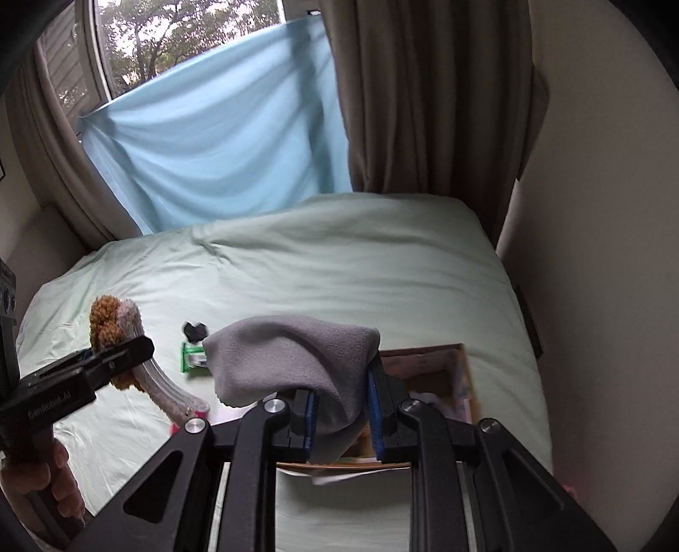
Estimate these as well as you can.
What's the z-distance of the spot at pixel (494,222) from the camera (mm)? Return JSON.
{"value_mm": 789}
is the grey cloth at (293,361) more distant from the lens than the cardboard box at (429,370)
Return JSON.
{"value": false}
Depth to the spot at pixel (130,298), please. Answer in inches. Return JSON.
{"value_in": 27.5}
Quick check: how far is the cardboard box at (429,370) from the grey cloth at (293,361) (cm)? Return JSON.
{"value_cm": 39.7}
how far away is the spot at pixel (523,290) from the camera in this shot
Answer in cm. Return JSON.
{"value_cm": 70.2}
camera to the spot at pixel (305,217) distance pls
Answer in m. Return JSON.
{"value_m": 0.731}
